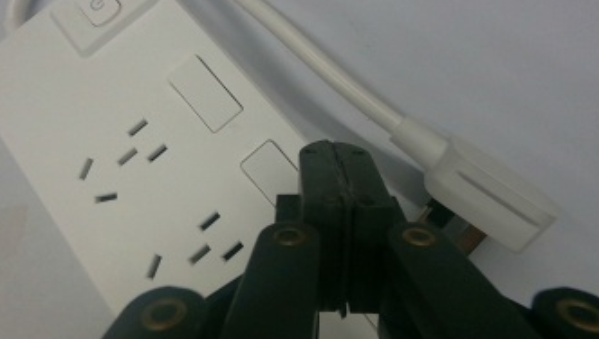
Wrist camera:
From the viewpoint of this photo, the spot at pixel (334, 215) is 7.8 centimeters away.
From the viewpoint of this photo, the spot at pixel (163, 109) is 13.7 centimeters away.
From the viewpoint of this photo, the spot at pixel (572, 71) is 15.0 centimeters away.
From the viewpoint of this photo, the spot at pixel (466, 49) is 15.6 centimeters away.
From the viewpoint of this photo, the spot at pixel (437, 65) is 15.6 centimeters away.
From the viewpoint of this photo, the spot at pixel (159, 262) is 12.8 centimeters away.
